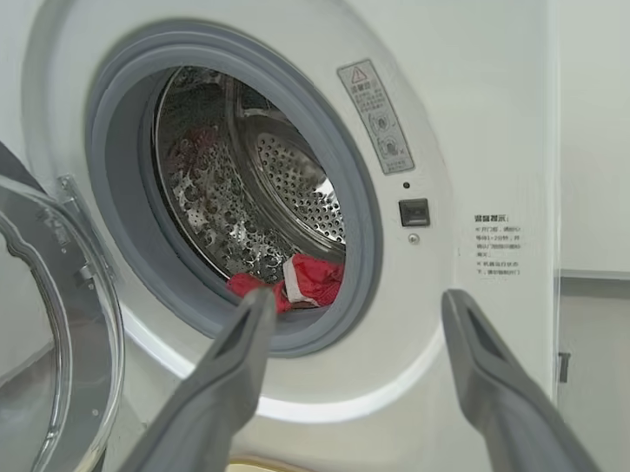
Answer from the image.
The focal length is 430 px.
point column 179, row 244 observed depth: 51cm.
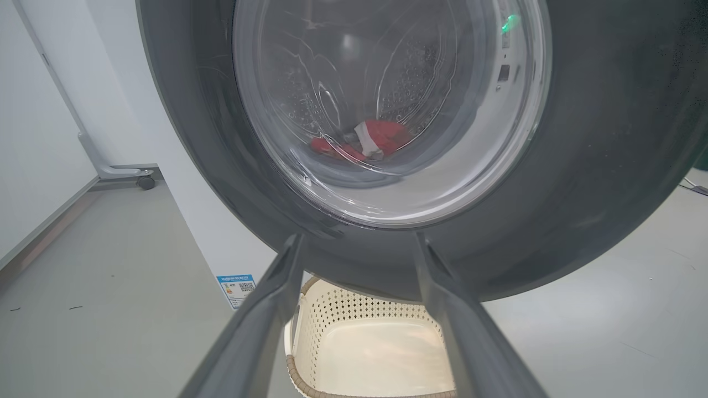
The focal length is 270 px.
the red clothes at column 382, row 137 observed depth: 42cm.
